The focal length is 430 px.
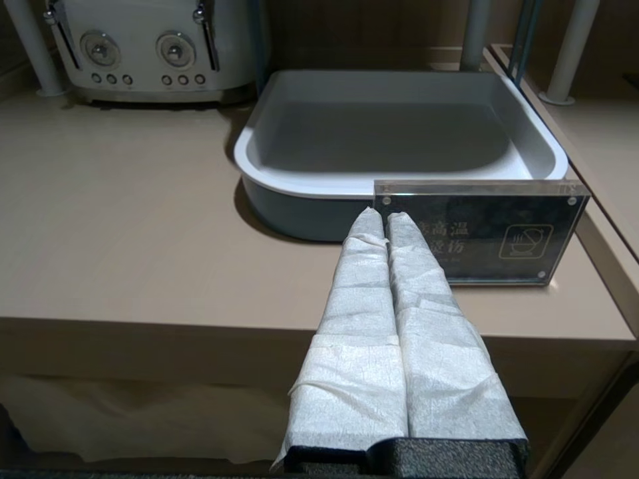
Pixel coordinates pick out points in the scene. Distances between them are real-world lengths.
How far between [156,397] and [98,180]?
24.0 cm

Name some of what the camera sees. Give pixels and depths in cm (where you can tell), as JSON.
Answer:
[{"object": "clear sign", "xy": [478, 233]}, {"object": "empty grey tray", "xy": [399, 133], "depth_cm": 53.8}]

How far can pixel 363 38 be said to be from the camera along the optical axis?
30.01 inches

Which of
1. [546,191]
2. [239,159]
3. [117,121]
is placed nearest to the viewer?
[546,191]

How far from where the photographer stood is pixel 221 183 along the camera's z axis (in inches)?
18.40

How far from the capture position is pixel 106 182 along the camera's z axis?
0.481 m

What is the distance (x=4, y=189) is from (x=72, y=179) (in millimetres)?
69

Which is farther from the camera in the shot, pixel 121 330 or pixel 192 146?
pixel 192 146

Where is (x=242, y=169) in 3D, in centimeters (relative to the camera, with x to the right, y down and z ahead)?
(-6.7, -6.1, 38.5)

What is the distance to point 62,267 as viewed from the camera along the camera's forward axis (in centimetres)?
38.1

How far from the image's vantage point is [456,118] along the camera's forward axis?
0.566m

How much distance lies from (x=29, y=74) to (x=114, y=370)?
1.912 feet

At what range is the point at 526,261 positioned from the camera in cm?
32.5

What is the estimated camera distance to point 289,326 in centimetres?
31.7

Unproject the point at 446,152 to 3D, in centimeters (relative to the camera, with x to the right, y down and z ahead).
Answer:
(14.9, -10.2, 49.8)

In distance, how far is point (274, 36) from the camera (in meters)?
0.777

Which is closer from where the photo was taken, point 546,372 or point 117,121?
point 546,372

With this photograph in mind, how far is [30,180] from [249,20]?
334 mm
